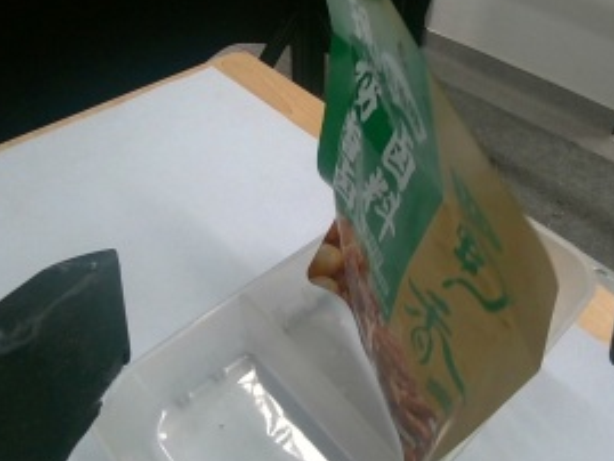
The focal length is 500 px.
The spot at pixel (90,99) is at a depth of 1.255 m.
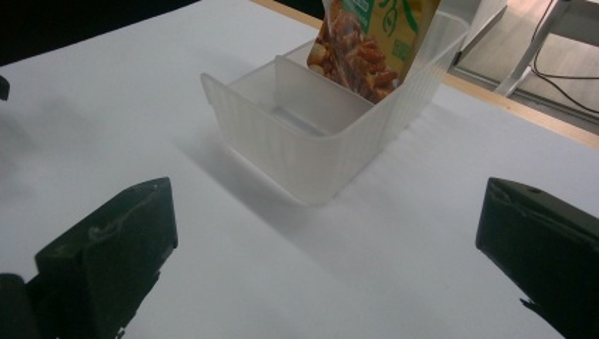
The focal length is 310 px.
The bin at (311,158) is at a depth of 0.207 m.
